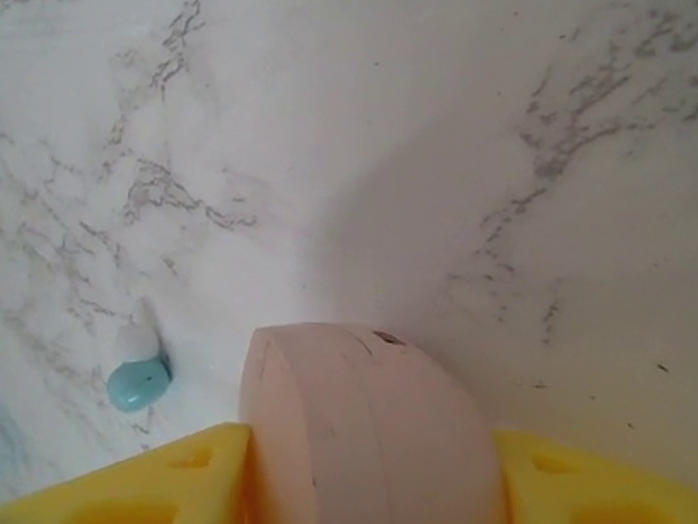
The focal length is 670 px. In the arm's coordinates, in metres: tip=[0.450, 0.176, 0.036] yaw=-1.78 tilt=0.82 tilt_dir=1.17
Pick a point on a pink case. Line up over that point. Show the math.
Pink case: pixel (369, 471)
Where the gripper would land: (466, 394)
Offset right in the image ~ 0.013 m, after correcting for the viewing angle (in raw pixels, the point is left of the landing spot)
Offset up in the image ~ 0.013 m, after correcting for the viewing angle (in raw pixels, the point is below the landing spot)
Image right, in the arm's axes = (cos(yaw), sin(yaw)) = (cos(-1.78), sin(-1.78)) = (-0.208, -0.978)
Image up, in the arm's axes = (-sin(yaw), cos(yaw)) = (0.978, -0.208)
Move = offset right * image right + offset up * image up = 0.013 * (-0.208, -0.978) + 0.013 * (0.978, -0.208) = (0.010, -0.015) m
New position = tip + move = (0.450, 0.176) + (0.010, -0.015) = (0.460, 0.161) m
Length of the move = sqrt(0.010**2 + (-0.015)**2) = 0.018 m
Lined up already (within 0.02 m)? 0.018 < 0.02, so yes
